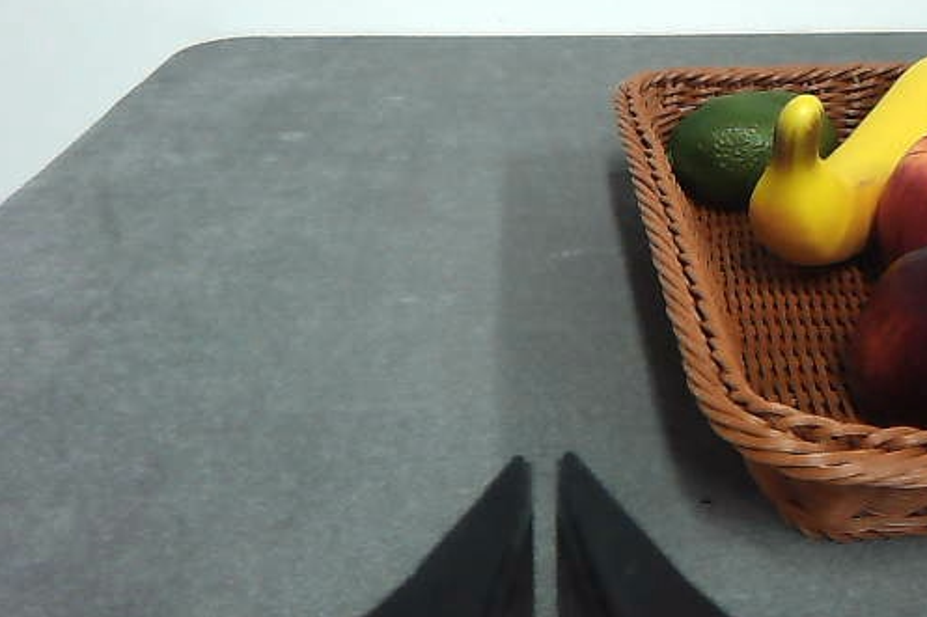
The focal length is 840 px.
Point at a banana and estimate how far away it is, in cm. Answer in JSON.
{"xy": [812, 209], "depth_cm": 32.5}
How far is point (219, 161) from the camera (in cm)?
50.1
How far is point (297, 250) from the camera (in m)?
0.414
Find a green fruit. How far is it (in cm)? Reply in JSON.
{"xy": [720, 146], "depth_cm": 40.0}
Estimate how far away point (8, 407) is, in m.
0.316
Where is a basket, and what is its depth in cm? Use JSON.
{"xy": [761, 323], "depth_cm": 34.3}
